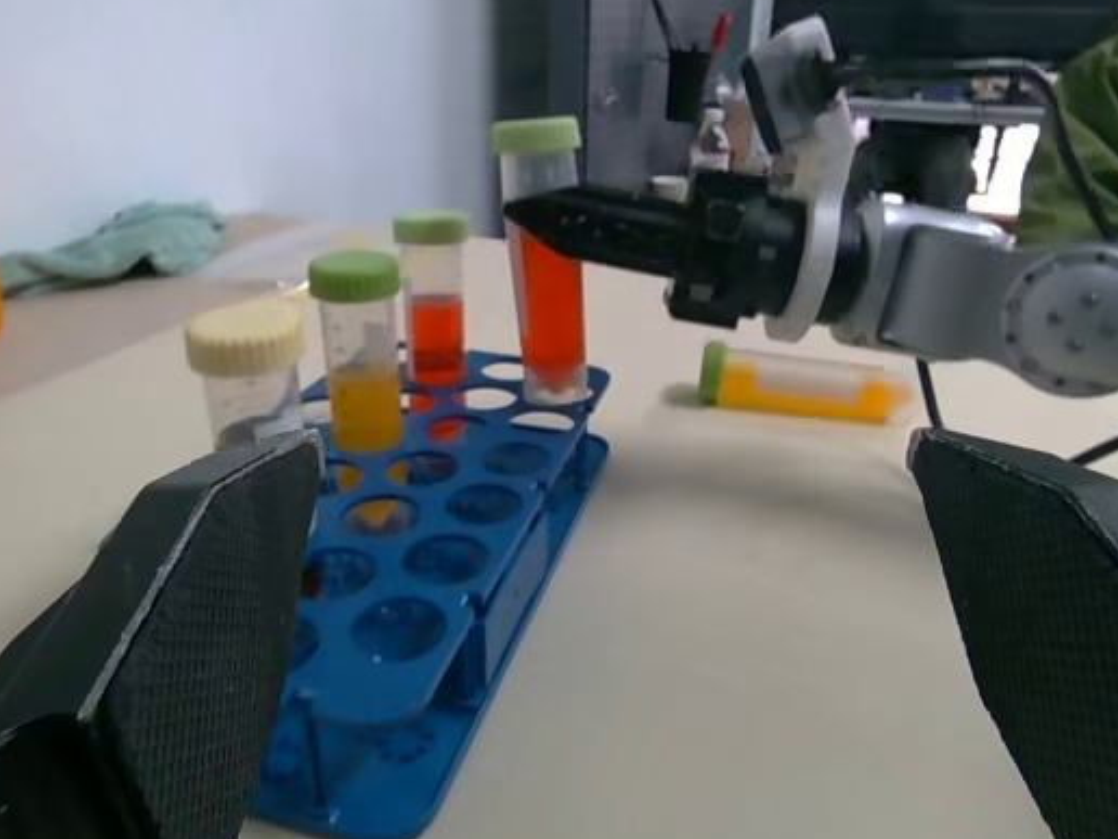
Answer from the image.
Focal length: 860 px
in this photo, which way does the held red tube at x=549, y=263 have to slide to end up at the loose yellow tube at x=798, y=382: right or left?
right
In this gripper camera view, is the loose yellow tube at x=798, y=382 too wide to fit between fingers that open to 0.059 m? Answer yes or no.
no
